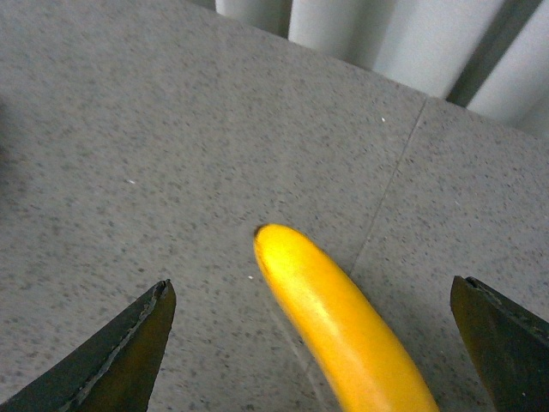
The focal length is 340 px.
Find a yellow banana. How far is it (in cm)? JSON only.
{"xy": [372, 375], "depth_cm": 13.9}
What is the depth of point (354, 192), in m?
0.234
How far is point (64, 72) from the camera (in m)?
0.279
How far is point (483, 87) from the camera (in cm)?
27.9
